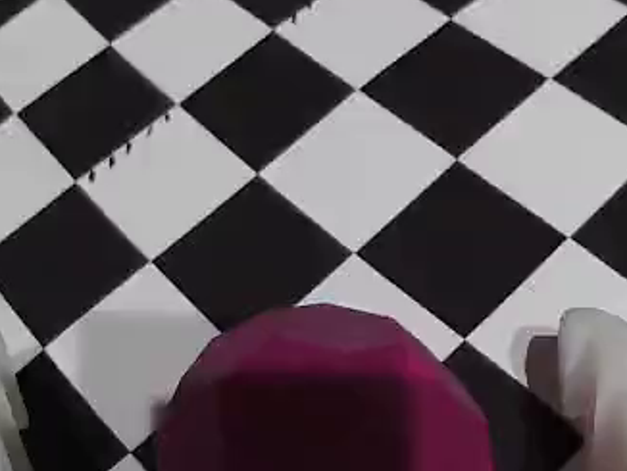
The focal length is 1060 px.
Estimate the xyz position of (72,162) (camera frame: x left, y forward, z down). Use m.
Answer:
(0.038, 0.157, -0.011)

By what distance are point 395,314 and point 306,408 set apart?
0.132 ft

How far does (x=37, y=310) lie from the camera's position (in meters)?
0.143

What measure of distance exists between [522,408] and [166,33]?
8.6cm

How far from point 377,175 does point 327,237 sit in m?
0.012

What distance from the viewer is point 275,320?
0.338 feet

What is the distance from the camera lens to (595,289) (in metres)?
0.132

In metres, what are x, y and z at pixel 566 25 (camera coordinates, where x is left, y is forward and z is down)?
(-0.039, 0.158, -0.032)

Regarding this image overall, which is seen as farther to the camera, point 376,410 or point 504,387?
point 504,387

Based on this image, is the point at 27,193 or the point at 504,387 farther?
the point at 27,193

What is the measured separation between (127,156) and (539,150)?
0.061 metres

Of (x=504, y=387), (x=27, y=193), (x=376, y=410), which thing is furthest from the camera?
(x=27, y=193)

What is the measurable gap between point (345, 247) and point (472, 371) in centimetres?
2.5

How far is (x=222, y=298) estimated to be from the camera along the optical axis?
0.459ft

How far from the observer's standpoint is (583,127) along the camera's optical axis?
0.479ft

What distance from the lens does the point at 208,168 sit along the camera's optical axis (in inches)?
6.01

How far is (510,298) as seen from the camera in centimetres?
13.3

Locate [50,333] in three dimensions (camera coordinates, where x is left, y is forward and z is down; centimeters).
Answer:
(3.7, 14.1, 1.4)

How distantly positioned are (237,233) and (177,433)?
5.0cm

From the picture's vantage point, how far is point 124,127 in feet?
0.525

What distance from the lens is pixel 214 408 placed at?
0.098 meters

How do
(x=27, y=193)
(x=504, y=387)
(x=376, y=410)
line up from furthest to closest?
(x=27, y=193)
(x=504, y=387)
(x=376, y=410)

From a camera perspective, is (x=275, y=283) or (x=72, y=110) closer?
(x=275, y=283)
